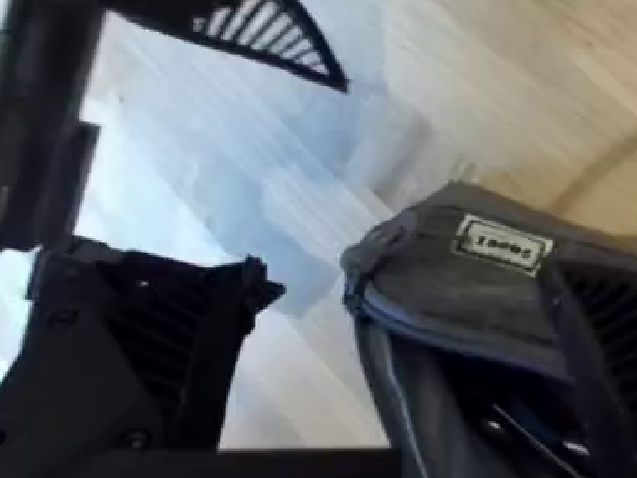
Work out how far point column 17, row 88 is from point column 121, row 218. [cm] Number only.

20

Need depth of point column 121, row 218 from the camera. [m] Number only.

0.42

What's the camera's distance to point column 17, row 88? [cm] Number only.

23

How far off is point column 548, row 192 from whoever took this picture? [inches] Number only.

10

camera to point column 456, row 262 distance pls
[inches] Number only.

9

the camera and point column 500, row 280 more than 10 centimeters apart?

Yes

